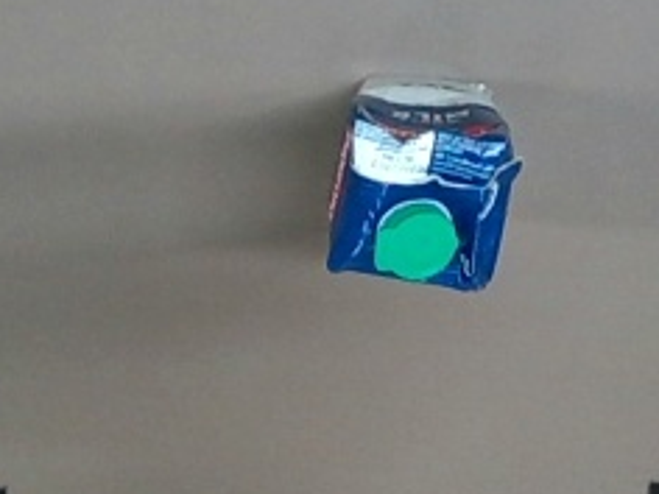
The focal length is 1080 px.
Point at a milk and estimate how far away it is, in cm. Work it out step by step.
Pixel: (425, 188)
Edges: (339, 168), (510, 194)
Size in pixels = √((510 − 339)² + (194 − 168)²) = 173 px
Real size ≈ 7.1 cm
Depth = focal length × real size / size in pixels = 1080 × 7.1 / 173 = 44.3 cm
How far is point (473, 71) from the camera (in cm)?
63.0
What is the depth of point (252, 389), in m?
0.66
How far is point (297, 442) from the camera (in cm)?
66.0
